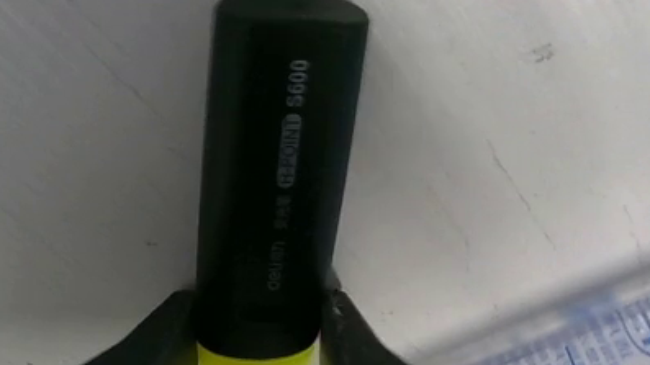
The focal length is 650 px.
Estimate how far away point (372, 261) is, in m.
0.141
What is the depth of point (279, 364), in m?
0.141
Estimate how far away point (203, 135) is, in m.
0.119
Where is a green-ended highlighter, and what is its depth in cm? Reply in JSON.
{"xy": [285, 49], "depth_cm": 9.9}
